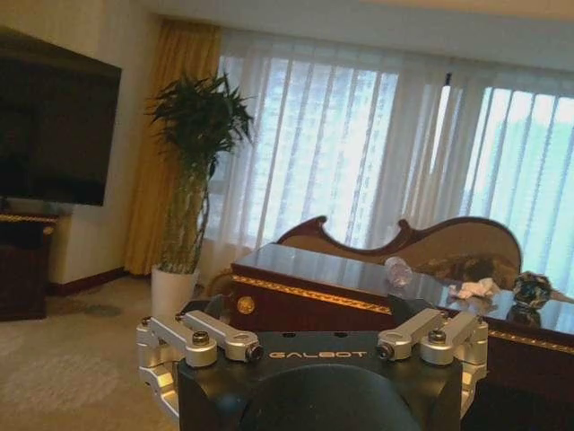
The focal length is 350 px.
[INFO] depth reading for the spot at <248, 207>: 3.10 metres.
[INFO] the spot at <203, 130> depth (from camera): 2.28 metres.
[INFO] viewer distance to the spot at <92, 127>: 2.18 metres.
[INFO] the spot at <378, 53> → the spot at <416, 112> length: 0.58 metres.
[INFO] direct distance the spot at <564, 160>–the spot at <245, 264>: 2.98 metres.
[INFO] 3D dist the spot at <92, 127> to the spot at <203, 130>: 0.68 metres.
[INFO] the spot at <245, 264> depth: 0.89 metres.
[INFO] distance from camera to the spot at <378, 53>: 2.86 metres.
